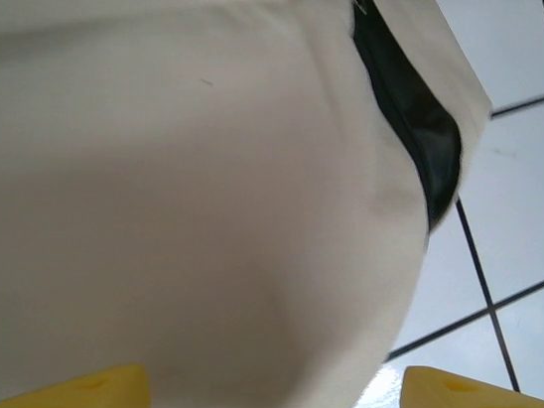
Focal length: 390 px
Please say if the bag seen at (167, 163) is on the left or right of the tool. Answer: left
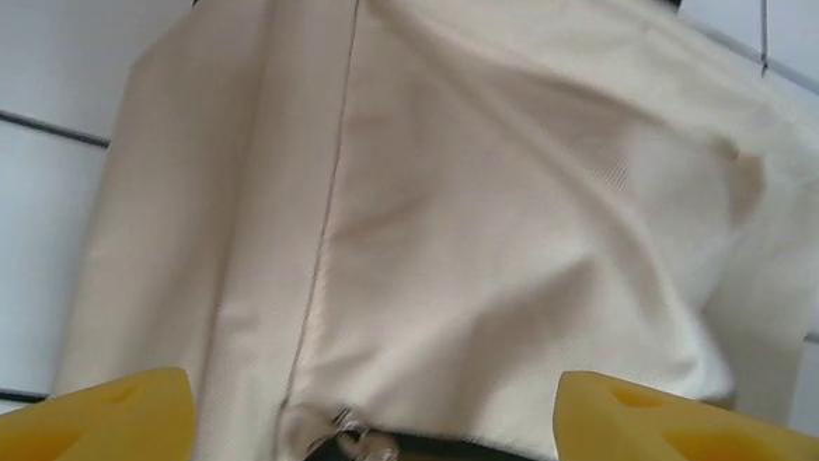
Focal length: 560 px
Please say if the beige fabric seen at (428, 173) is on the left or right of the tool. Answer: right
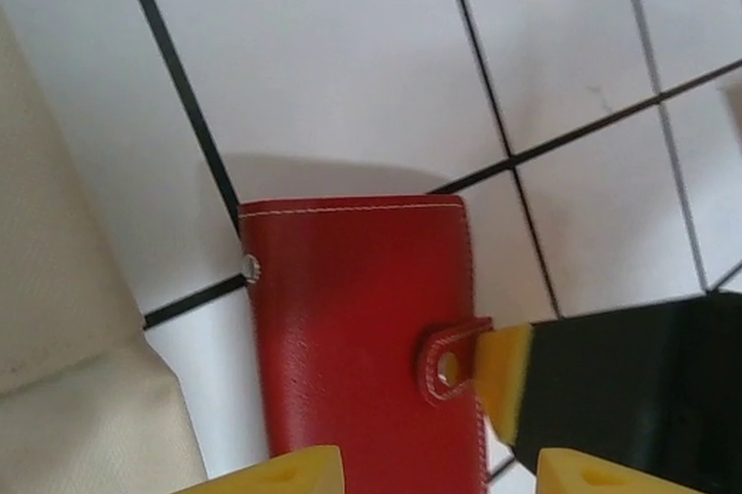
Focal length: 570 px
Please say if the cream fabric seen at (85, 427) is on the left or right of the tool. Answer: left
